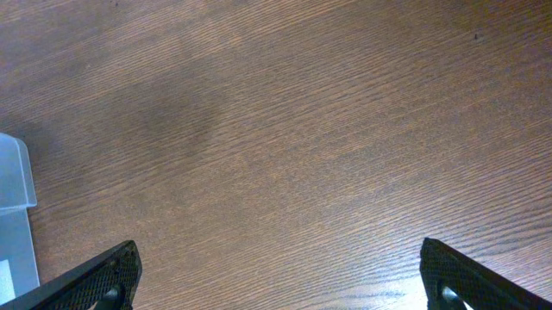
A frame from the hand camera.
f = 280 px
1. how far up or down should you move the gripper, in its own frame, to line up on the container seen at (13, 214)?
down 88 mm
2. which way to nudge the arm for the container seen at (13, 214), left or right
left
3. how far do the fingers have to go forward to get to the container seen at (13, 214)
138 mm
